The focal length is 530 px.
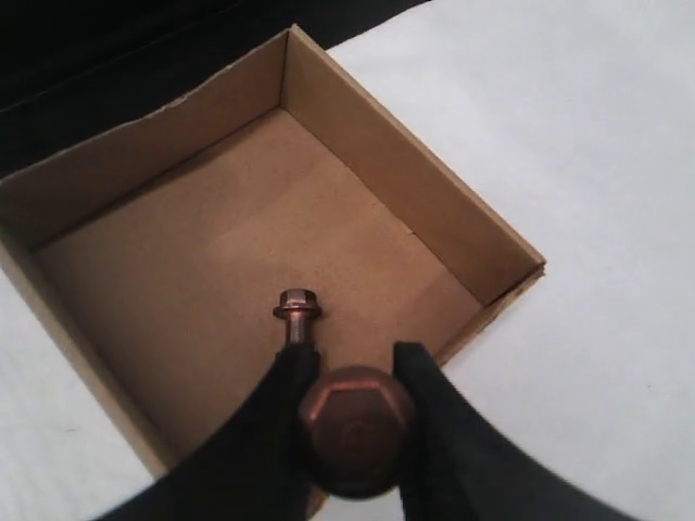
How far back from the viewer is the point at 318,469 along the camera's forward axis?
86 millimetres

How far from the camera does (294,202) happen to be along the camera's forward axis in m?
0.252

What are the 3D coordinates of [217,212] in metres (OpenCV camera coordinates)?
(-0.059, -0.011, 0.244)

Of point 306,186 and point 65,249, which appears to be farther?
point 306,186

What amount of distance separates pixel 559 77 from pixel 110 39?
0.251 m

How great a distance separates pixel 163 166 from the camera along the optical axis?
0.240 m

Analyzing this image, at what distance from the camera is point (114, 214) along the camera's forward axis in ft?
0.770

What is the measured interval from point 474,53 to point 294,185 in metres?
0.139

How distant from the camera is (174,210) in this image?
0.789ft

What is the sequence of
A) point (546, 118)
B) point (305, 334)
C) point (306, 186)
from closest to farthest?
point (305, 334) → point (306, 186) → point (546, 118)

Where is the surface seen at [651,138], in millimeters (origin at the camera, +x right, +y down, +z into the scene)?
(171, -56, 306)

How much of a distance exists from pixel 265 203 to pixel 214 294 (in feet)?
0.161

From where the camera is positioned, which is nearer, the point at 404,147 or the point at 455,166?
the point at 404,147

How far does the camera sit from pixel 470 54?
31.1 centimetres

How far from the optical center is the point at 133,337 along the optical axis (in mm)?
215

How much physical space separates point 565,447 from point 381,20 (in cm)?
24.5

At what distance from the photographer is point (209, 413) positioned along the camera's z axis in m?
0.207

